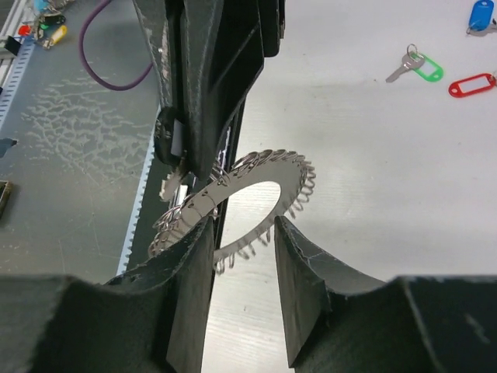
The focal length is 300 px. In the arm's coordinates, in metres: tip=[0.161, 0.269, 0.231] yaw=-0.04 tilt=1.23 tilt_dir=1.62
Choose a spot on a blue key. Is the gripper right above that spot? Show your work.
Blue key: pixel (480, 19)
Going straight down, the gripper lands at: (293, 261)
Error right in the picture ≈ 0.249 m
Error up in the picture ≈ 0.286 m
Picture right, in the arm's axes = (cos(yaw), sin(yaw)) = (cos(-0.04), sin(-0.04)) = (0.999, -0.040)
Picture up, in the arm's axes = (-sin(yaw), cos(yaw)) = (0.040, 0.999)
Move = error right × picture right + error up × picture up = 0.249 × (0.999, -0.040) + 0.286 × (0.040, 0.999) = (0.260, 0.276) m
Target = tip + move = (0.161, 0.269) + (0.260, 0.276) = (0.421, 0.545) m
Length of the move = √(0.260² + 0.276²) = 0.379 m
Lined up (within 0.02 m)? 0.379 ≥ 0.02, so no
